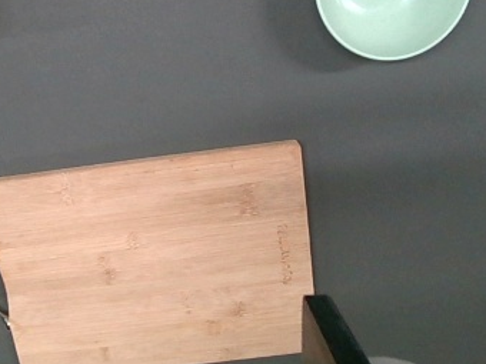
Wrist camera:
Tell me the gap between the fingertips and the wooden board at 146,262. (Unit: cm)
42.6 cm
